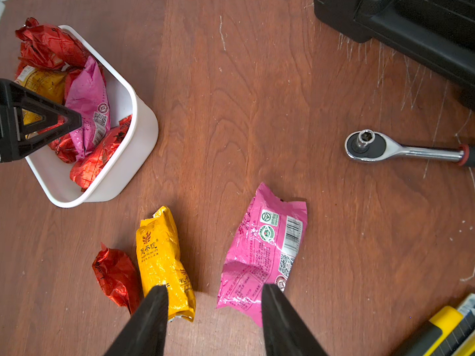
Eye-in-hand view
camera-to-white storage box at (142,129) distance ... 25.9 cm
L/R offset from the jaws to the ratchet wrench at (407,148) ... 16.3 cm right
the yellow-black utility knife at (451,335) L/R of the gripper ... Right
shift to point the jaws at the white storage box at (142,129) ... 8.9 cm left; 1.5 cm up
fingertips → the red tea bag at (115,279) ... 19.2 cm
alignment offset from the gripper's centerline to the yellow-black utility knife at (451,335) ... 17.3 cm right; 8.6 cm down
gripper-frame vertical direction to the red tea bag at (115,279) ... Down
